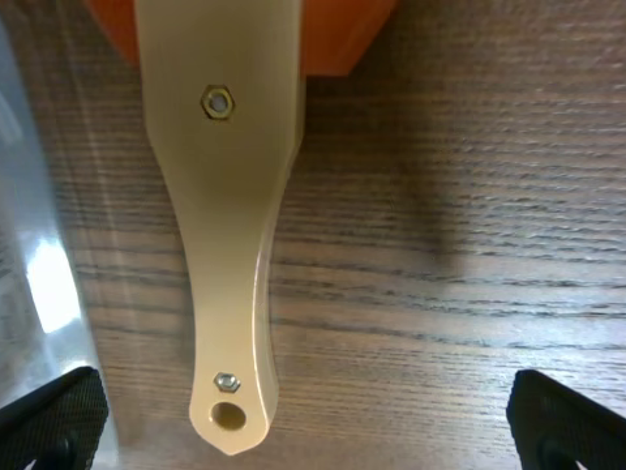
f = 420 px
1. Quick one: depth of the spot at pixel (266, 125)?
3.5 inches
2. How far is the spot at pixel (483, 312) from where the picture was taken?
4.7 inches
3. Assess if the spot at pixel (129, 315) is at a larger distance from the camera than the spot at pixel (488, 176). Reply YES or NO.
YES
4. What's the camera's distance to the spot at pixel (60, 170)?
4.7 inches
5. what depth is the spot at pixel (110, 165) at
4.6 inches
